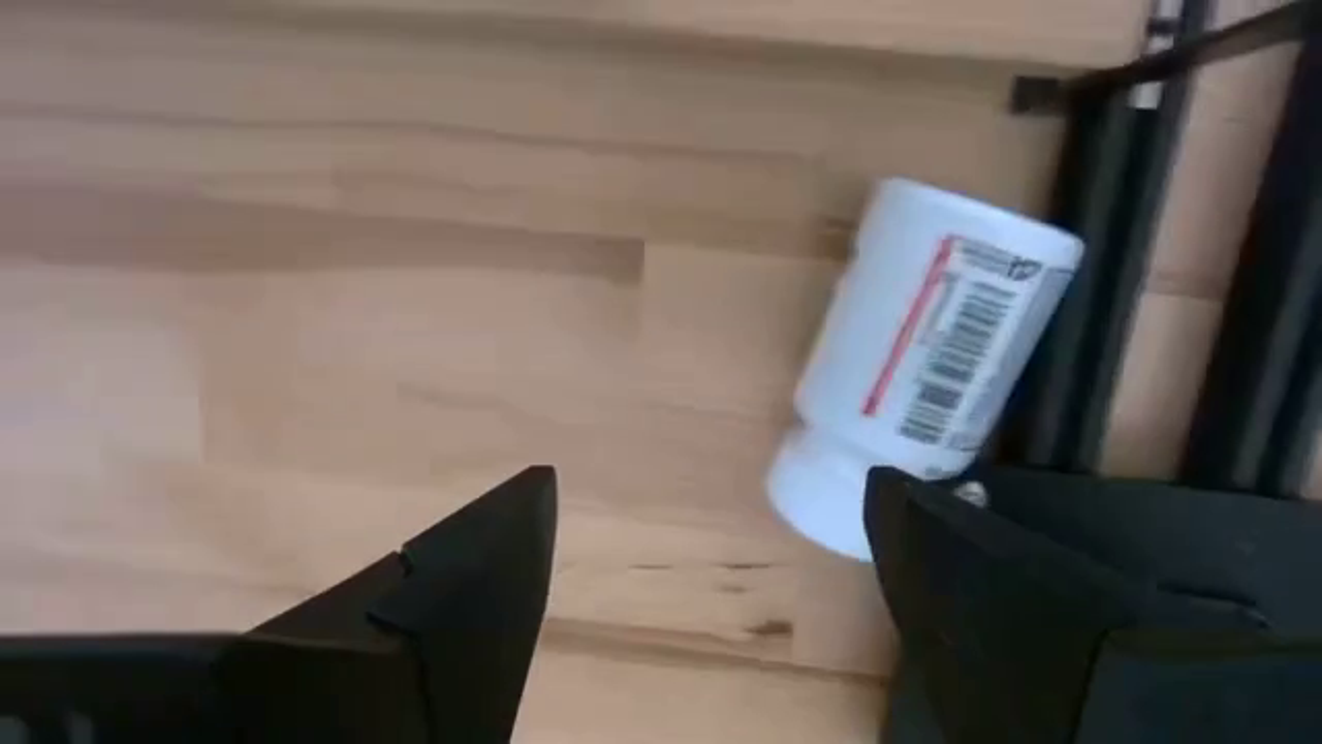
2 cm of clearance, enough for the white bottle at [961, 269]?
No.
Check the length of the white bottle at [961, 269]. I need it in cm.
9.2 cm or so.
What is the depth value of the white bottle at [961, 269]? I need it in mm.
Maybe 148 mm.
